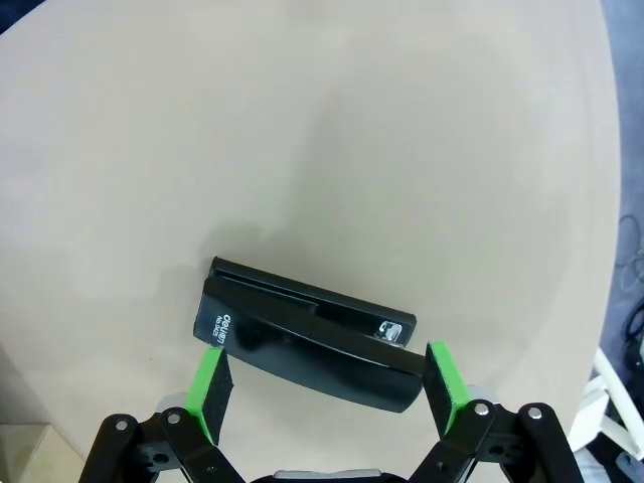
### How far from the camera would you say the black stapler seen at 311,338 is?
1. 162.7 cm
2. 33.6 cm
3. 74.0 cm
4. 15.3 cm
4

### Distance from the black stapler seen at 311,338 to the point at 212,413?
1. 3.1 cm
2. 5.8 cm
2

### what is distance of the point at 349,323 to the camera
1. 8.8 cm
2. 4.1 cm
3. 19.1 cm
3

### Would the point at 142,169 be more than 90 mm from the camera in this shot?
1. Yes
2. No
1

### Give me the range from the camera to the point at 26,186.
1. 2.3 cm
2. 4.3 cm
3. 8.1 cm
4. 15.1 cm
4

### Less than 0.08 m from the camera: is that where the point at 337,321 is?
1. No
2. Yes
1

